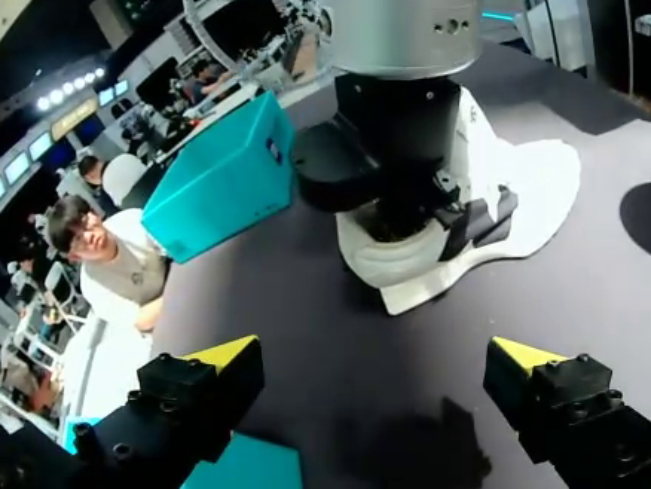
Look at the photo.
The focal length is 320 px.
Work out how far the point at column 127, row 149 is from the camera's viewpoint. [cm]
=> 487.2
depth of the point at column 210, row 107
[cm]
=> 286.7
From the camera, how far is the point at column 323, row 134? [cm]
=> 21.0
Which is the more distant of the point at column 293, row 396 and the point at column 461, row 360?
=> point at column 293, row 396
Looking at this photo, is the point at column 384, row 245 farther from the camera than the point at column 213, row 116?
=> No
